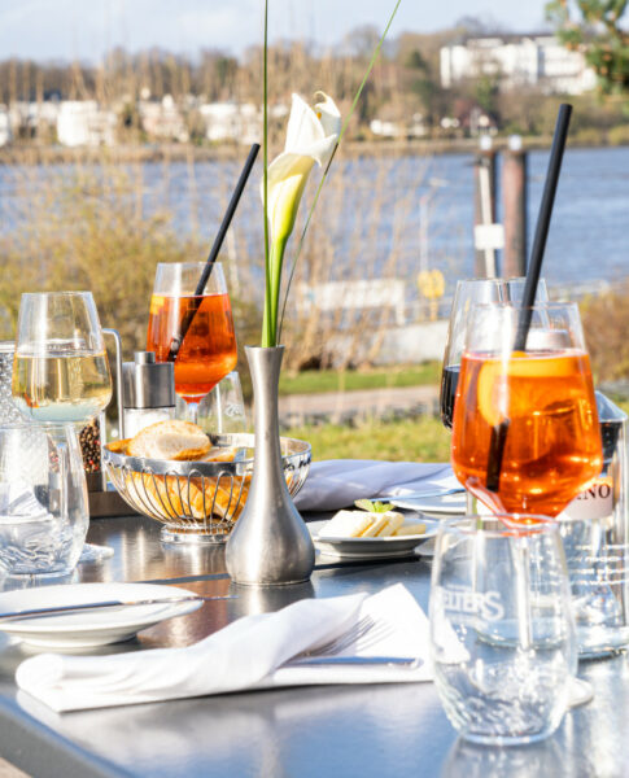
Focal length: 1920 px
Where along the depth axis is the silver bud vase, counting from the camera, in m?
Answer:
1.28 meters.
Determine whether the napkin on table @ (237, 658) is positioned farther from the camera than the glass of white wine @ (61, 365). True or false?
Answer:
False.
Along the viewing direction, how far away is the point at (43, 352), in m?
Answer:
1.51 meters.
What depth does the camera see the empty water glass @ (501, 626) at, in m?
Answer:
0.94 meters.
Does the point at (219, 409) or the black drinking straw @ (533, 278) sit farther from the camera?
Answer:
The point at (219, 409).
